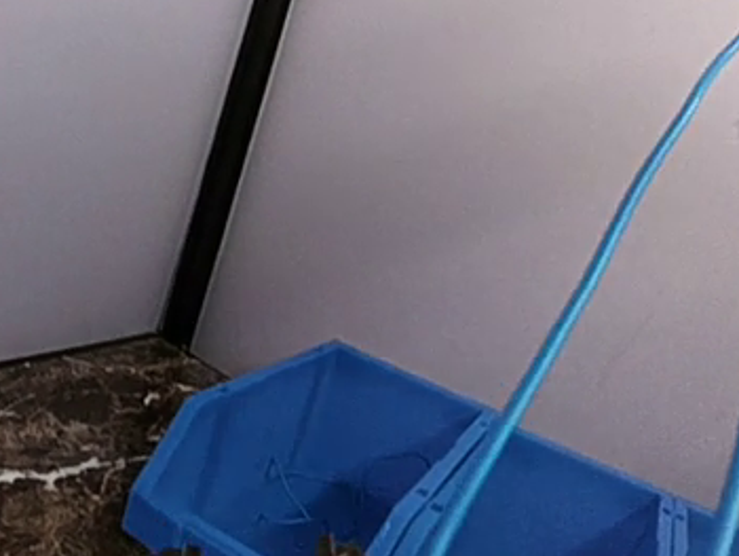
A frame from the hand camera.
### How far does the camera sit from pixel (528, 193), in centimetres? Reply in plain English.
In camera coordinates, pixel (528, 193) has a depth of 67.0 cm.

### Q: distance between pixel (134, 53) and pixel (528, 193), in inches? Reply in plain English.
A string stretched from pixel (134, 53) to pixel (528, 193) would measure 15.4 in.

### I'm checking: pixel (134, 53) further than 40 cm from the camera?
yes

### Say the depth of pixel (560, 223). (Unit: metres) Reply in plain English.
The depth of pixel (560, 223) is 0.658 m.

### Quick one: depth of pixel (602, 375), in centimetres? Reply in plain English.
The distance from the camera to pixel (602, 375) is 65.3 cm.

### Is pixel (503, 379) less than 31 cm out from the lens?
no

